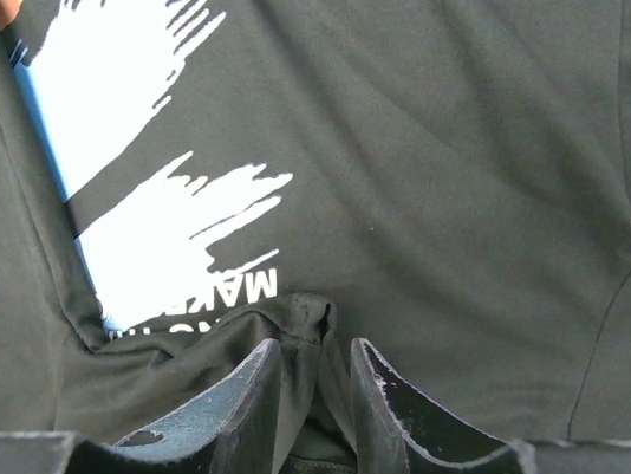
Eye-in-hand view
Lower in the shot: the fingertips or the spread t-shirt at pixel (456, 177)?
the fingertips

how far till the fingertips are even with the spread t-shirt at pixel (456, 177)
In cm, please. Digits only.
4.8

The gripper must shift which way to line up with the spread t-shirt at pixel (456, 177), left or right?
right

